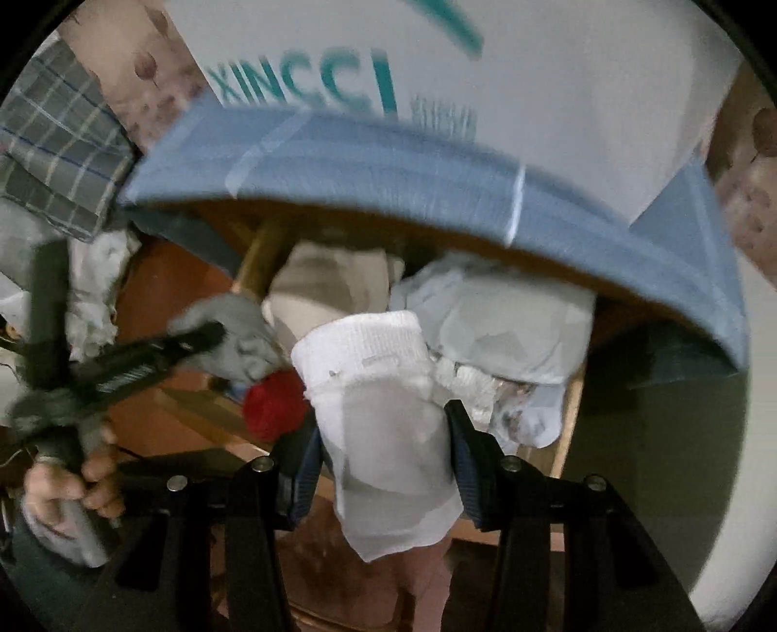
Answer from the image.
How wide does the white garment seen at x=365, y=369 measure? Give it in m. 0.046 m.
Estimate the camera's range to the white garment seen at x=365, y=369. Give it in m. 0.110 m.
